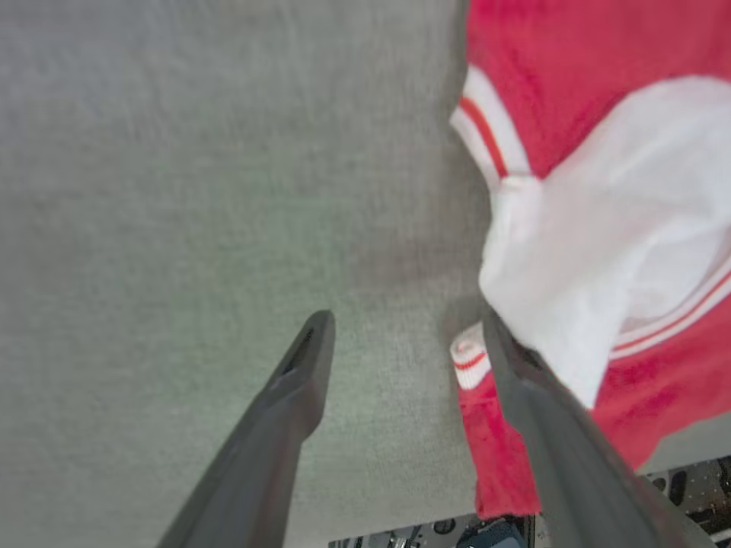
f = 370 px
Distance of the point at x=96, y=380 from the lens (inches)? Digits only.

6.3

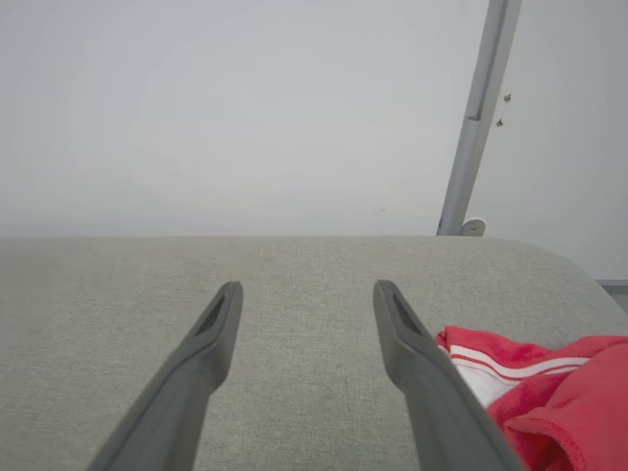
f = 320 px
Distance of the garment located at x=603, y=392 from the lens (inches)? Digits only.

6.7

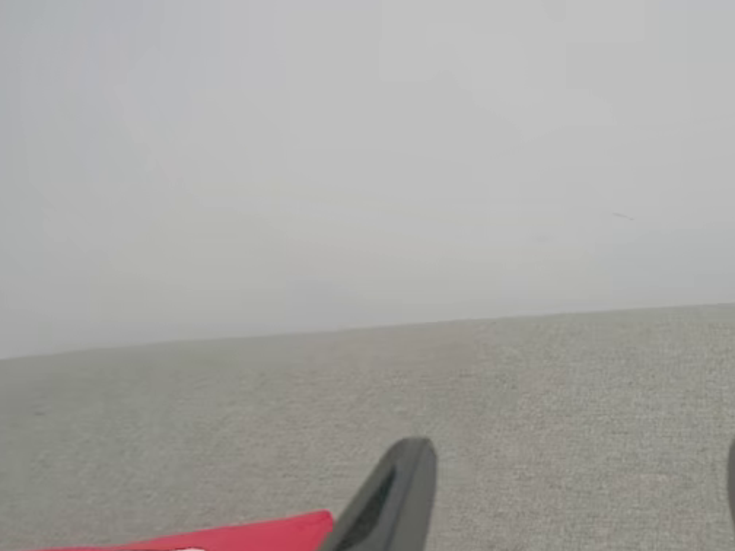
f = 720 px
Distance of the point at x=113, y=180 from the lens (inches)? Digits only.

31.5

